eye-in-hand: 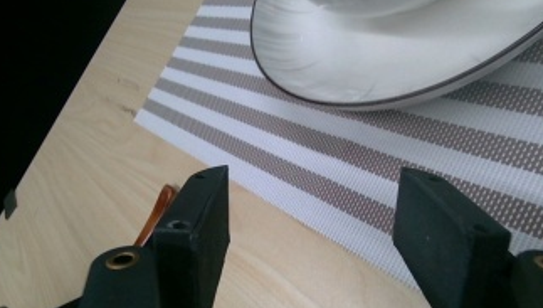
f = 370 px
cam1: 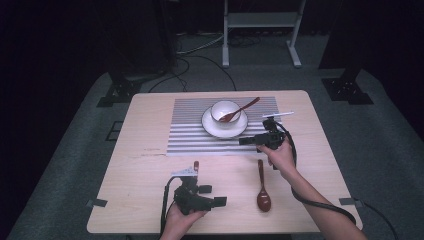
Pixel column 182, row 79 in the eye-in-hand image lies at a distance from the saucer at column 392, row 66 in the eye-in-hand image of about 19.6 cm.
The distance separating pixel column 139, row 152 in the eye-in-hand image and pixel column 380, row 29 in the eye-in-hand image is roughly 22.2 cm.
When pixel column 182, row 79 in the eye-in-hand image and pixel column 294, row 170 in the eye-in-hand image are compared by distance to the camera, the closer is pixel column 294, row 170 in the eye-in-hand image.
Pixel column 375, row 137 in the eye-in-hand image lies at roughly 18.2 cm from the camera.
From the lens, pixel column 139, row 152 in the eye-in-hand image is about 31.9 cm away.
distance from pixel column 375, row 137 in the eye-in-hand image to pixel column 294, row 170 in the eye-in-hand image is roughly 4.8 cm
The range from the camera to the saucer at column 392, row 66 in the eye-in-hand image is 18.3 cm.
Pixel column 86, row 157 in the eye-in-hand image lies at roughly 38.1 cm from the camera.
